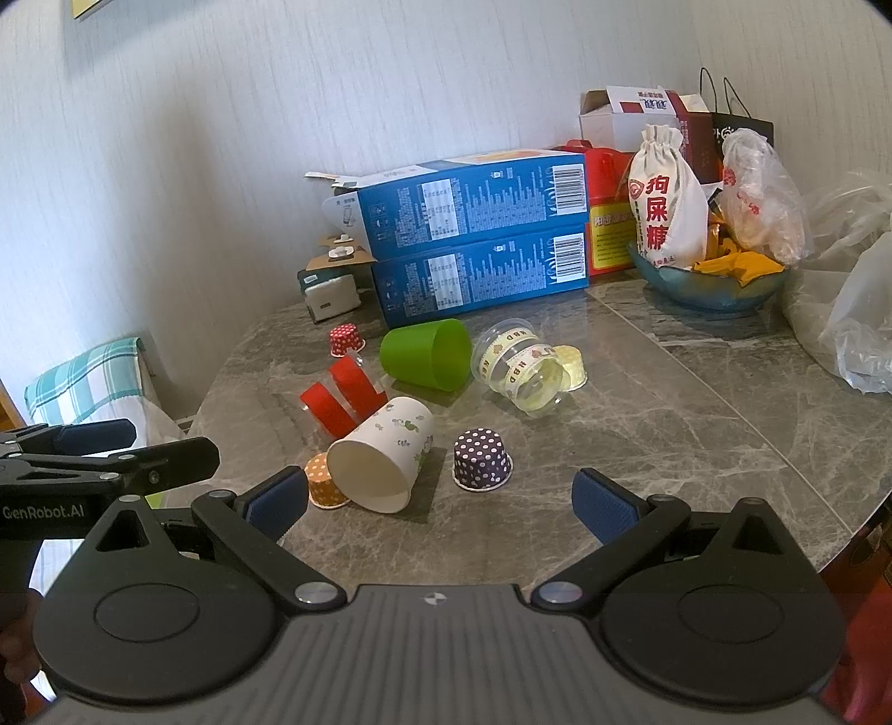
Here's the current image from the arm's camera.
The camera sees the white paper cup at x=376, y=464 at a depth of 28.7 cm.
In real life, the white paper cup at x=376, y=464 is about 9.3 cm long.
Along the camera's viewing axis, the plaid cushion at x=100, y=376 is 66.1 cm out.
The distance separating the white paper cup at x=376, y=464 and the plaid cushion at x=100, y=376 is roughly 77.9 cm.
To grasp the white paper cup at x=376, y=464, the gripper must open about 6.0 cm.
